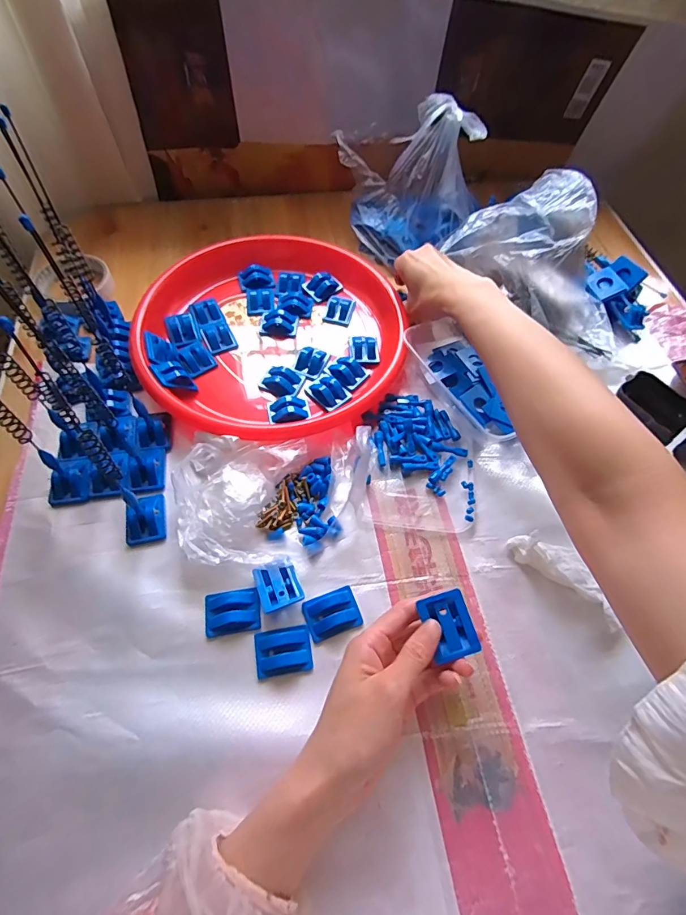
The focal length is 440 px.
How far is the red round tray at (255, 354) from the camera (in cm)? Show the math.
Edge pixels: (129, 339), (404, 339)
Real size: about 31.2 cm
Size in the image = 404 - 129 = 275 px
Distance from the camera = focal length * real size / size in the image = 440 * 31.2 / 275 = 49.9 cm
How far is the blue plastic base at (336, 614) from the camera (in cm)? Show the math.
Edge pixels: (306, 625), (357, 604)
Real size: about 4.6 cm
Size in the image = sqrt((357 - 306)^2 + (625 - 604)^2) = 55 px
Distance from the camera = focal length * real size / size in the image = 440 * 4.6 / 55 = 36.8 cm
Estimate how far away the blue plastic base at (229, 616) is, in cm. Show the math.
Edge pixels: (204, 618), (260, 608)
Real size: about 4.7 cm
Size in the image = sqrt((260 - 204)^2 + (618 - 608)^2) = 57 px
Distance from the camera = focal length * real size / size in the image = 440 * 4.7 / 57 = 36.3 cm
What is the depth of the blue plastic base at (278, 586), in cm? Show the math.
Edge pixels: (271, 565), (283, 609)
Real size: about 3.8 cm
Size in the image = sqrt((283 - 271)^2 + (609 - 565)^2) = 46 px
Distance from the camera = focal length * real size / size in the image = 440 * 3.8 / 46 = 36.3 cm
